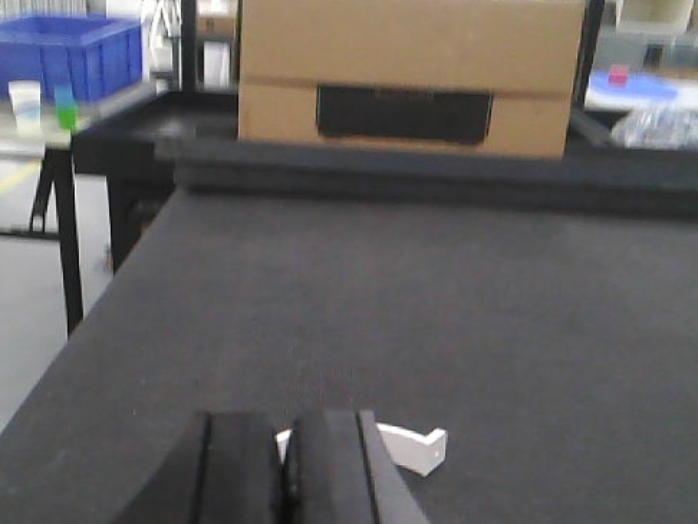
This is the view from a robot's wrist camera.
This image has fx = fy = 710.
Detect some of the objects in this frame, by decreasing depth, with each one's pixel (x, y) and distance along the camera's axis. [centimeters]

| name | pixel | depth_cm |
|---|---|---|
| white cup | [25, 95] | 163.6 |
| white plastic part | [410, 450] | 48.5 |

